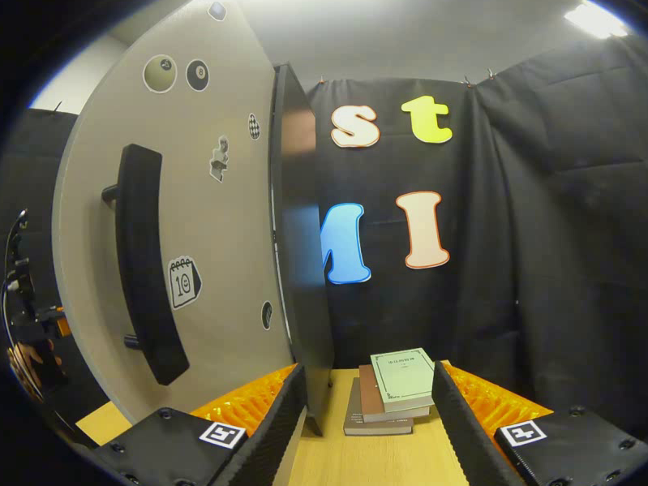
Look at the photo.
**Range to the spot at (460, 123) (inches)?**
That's 7.9 in.

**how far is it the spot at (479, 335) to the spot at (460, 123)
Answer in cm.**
Looks like 22.9 cm.

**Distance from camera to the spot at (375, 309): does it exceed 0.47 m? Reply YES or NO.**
NO

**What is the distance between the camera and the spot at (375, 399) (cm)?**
Around 12.7 cm.

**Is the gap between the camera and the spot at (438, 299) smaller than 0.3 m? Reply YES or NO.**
YES

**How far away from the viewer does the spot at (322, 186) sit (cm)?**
22.1 cm from the camera.

